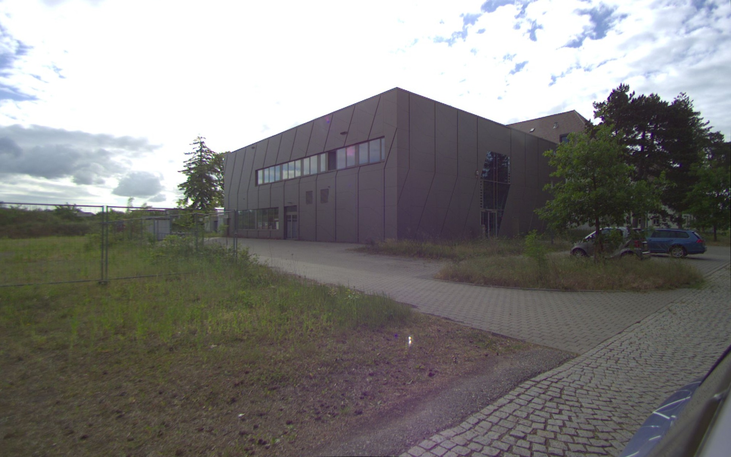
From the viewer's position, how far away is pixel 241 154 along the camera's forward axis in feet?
140

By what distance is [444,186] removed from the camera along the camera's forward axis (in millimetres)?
27574

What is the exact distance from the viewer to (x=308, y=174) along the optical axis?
3225 centimetres

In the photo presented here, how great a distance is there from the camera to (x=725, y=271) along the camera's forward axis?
1339cm

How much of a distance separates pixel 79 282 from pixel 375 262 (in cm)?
918

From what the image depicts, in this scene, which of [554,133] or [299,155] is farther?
[554,133]

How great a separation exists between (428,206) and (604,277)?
17.0 m

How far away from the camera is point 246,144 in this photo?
4184 centimetres

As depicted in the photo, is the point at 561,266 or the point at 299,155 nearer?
the point at 561,266

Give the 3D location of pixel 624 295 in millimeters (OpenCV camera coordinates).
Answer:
(5840, 1518, 8361)

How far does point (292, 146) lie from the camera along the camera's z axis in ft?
113

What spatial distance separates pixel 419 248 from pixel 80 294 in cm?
1293

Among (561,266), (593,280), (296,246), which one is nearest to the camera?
(593,280)

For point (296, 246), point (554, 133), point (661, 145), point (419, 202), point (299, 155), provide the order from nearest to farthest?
1. point (296, 246)
2. point (419, 202)
3. point (299, 155)
4. point (661, 145)
5. point (554, 133)

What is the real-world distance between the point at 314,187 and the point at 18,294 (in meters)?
24.4

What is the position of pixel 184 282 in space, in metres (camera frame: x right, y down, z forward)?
(-4.01, 1.29, 8.61)

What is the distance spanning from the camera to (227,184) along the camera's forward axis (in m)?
45.7

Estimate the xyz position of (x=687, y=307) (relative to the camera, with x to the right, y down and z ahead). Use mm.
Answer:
(6131, 1500, 7094)

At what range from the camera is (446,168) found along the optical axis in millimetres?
27691

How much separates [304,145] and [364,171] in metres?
8.34

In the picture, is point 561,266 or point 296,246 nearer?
point 561,266

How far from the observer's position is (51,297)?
297 inches

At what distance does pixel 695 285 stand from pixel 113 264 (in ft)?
54.3
